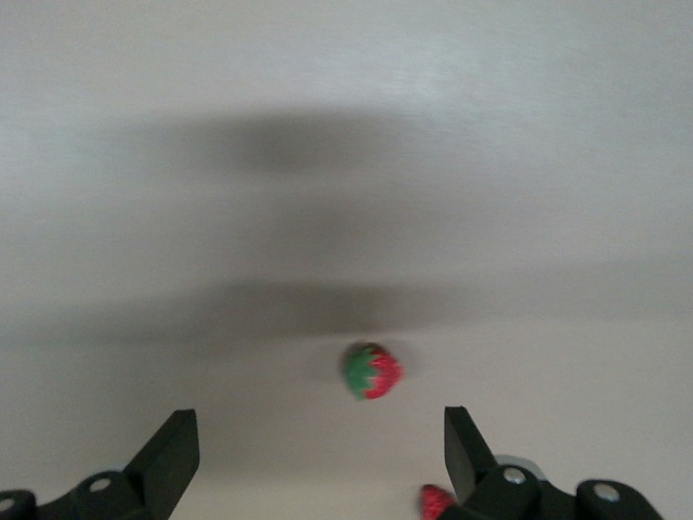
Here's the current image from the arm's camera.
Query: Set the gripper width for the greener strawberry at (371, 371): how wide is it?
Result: 3.7 centimeters, roughly.
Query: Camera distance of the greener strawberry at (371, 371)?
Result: Maybe 25.3 centimeters.
